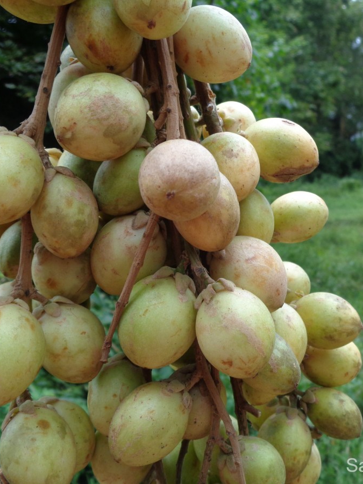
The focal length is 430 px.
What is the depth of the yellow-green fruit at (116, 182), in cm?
16.9
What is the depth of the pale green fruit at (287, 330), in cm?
19.3
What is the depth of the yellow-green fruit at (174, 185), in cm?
14.1
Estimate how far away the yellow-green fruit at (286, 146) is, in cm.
19.7
